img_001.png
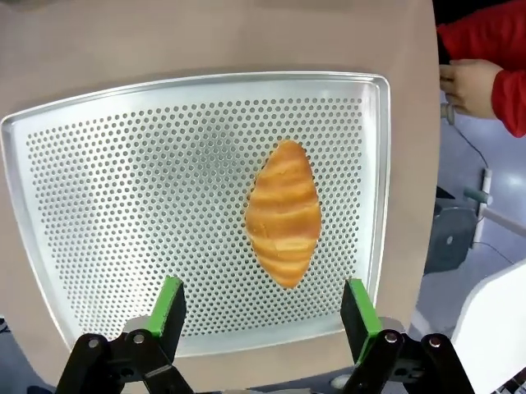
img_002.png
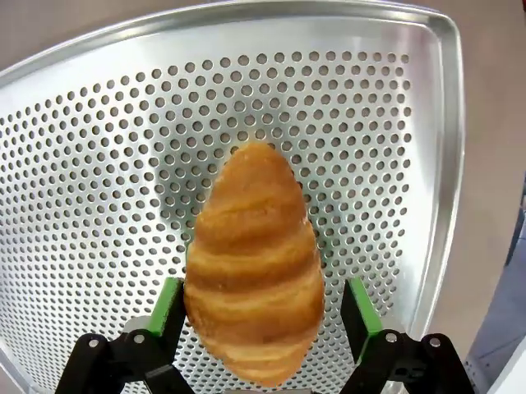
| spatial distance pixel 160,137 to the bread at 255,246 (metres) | 0.07 |
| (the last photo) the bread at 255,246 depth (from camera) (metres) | 0.12 |
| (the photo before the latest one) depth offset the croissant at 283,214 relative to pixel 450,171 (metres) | -1.15 |
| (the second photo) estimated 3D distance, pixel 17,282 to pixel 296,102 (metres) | 0.23 |
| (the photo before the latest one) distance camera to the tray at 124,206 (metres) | 0.27 |
